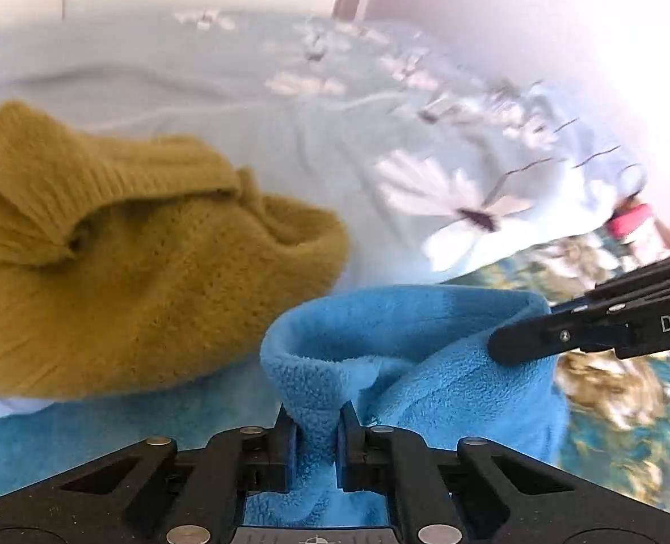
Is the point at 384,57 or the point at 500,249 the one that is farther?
the point at 384,57

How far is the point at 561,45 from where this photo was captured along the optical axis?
4.369 ft

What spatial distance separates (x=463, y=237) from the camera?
41.7 cm

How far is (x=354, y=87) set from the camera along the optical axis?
2.392 ft

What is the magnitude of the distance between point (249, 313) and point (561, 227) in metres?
0.491

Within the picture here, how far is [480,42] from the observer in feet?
5.214

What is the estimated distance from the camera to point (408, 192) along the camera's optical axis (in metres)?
0.435

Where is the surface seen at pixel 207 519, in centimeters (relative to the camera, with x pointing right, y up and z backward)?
(-2.1, -4.1, -6.0)

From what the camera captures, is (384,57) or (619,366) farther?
(384,57)

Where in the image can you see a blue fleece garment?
[411,345]

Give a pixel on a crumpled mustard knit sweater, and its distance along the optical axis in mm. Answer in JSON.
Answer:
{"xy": [94, 288], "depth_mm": 247}

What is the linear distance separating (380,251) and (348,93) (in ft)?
1.122

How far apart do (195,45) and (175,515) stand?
90.0cm

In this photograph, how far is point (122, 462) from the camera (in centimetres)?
7.6

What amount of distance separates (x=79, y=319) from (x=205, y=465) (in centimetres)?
20.7

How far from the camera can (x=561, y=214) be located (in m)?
0.550

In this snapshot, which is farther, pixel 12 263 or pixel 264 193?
pixel 264 193

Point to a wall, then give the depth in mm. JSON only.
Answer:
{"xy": [548, 11], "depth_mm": 1318}

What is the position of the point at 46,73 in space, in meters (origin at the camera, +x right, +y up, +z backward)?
(-0.496, 0.367, -0.560)

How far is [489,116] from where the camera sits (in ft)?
2.217
